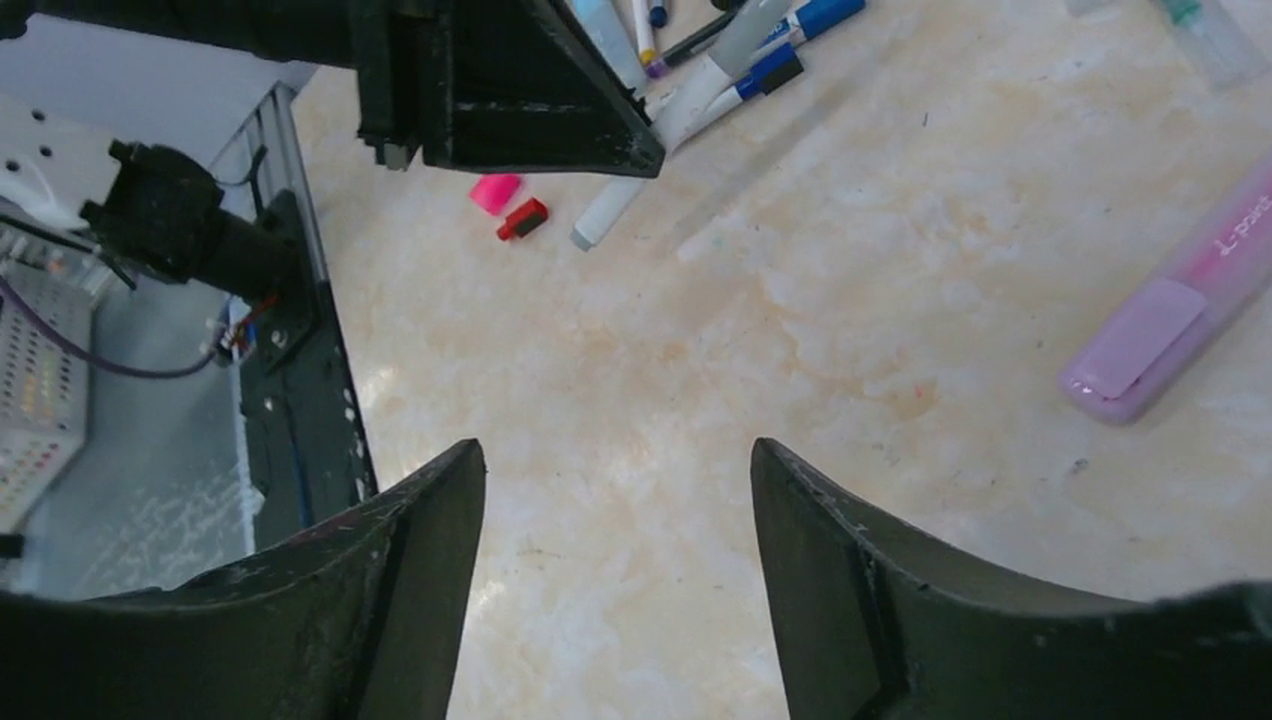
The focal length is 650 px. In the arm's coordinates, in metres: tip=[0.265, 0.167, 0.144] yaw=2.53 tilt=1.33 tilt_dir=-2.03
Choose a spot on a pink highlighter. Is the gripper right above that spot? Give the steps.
Pink highlighter: pixel (1203, 285)
Where the gripper would land: (806, 535)
Error right in the picture ≈ 0.138 m
Error up in the picture ≈ 0.060 m
Picture right, in the arm's axes = (cos(yaw), sin(yaw)) = (cos(2.53), sin(2.53)) = (-0.819, 0.574)
Picture up, in the arm's axes = (-sin(yaw), cos(yaw)) = (-0.574, -0.819)
Move = error right * picture right + error up * picture up = 0.138 * (-0.819, 0.574) + 0.060 * (-0.574, -0.819) = (-0.147, 0.030) m
Goal = tip + move = (0.265, 0.167) + (-0.147, 0.030) = (0.118, 0.197) m
Length of the move = sqrt((-0.147)^2 + 0.030^2) = 0.150 m
Lined up (within 0.02 m)? 0.150 >= 0.02, so no
